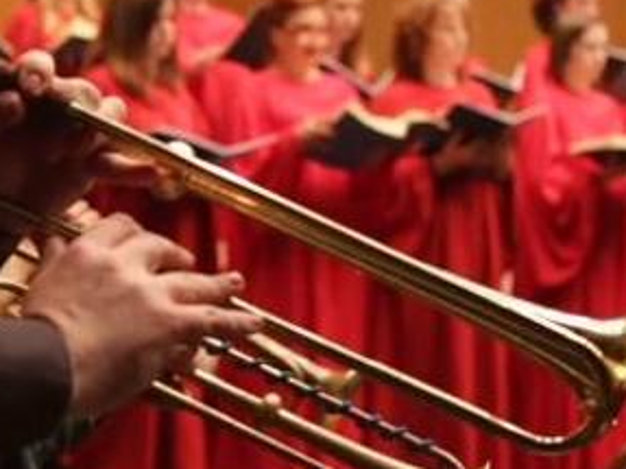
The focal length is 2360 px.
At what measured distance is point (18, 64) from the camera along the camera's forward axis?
175cm

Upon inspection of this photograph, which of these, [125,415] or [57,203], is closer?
[57,203]

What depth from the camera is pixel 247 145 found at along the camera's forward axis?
6341 mm

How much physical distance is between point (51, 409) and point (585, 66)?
6.44 meters

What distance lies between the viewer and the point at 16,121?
1.76 meters

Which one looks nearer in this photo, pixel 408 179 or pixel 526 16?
pixel 408 179

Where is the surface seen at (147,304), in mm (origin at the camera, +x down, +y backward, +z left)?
(48, -1615, 113)

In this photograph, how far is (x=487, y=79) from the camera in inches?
297

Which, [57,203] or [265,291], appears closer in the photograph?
[57,203]

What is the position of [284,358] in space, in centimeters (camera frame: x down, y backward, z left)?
(13, -255, 3)

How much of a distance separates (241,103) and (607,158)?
1167 millimetres

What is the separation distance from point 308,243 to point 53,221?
0.21 m

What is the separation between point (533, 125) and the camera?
7.47 metres

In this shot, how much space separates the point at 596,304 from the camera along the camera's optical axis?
7.33m

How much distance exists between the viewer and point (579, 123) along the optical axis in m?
7.66

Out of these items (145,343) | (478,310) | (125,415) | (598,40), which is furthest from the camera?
(598,40)

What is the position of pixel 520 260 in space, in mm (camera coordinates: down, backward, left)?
(79, -7205, -625)

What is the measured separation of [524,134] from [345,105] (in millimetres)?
678

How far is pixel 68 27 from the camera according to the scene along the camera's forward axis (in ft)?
23.3

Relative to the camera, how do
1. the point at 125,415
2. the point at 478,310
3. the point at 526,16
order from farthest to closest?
the point at 526,16 > the point at 125,415 > the point at 478,310

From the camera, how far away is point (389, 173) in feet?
22.7

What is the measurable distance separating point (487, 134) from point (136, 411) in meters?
1.32

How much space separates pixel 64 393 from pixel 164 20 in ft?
16.5
